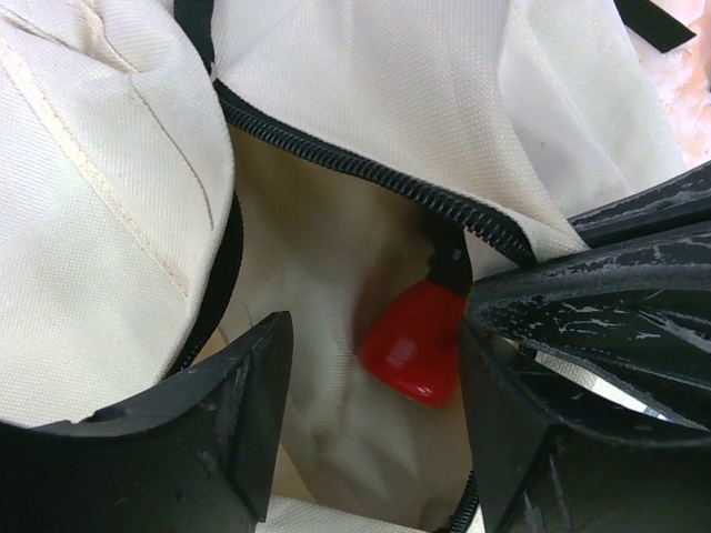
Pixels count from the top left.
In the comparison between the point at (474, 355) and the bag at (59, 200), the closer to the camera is the point at (474, 355).
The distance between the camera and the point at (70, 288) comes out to 14.9 centimeters.
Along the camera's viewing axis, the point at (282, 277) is 17.4 centimeters out.
